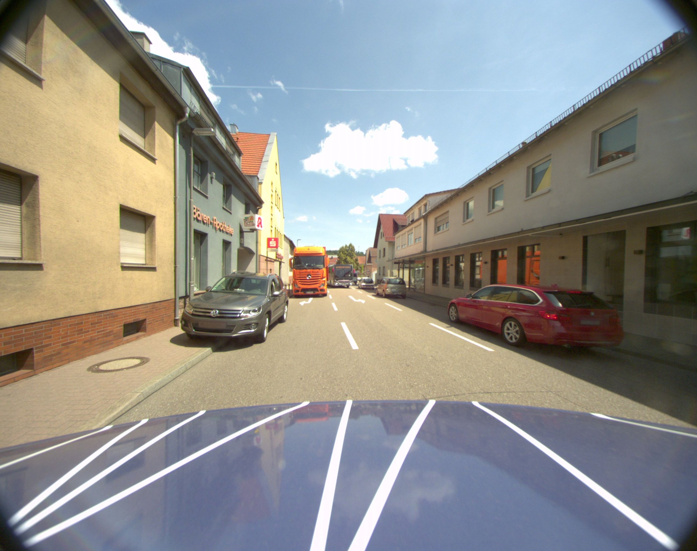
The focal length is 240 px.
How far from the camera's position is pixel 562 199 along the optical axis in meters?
8.55

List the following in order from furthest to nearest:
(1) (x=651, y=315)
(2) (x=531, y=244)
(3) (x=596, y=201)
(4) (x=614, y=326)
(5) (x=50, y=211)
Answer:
(2) (x=531, y=244) → (3) (x=596, y=201) → (1) (x=651, y=315) → (4) (x=614, y=326) → (5) (x=50, y=211)

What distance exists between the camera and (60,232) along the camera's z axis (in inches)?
154

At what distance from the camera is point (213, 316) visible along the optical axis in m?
5.03

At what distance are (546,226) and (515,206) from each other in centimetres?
197

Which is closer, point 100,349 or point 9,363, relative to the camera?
point 9,363

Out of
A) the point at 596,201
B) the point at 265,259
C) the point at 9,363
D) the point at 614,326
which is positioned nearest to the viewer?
the point at 9,363

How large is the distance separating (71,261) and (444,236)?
1798cm

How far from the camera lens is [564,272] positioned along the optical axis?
8425 millimetres

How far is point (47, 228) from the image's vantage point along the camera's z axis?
12.2 feet

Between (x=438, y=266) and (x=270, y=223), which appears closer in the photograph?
(x=438, y=266)

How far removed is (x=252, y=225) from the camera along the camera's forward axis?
1218 centimetres

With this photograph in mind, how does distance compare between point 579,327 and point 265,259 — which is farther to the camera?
point 265,259

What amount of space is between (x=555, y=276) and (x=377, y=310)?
22.5 feet

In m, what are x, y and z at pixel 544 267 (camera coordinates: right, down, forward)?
(7.36, -0.41, 9.23)

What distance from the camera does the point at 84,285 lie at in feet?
14.1

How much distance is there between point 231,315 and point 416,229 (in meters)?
20.9

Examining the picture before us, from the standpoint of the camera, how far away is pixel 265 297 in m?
6.44

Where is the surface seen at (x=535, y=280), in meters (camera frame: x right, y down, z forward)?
(9.47, 0.10, 12.49)

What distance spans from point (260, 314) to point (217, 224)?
5963 millimetres

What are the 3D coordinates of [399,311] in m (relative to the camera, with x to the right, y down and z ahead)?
(2.34, 1.56, 11.55)

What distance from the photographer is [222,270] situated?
1121 centimetres

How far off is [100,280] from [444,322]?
953cm
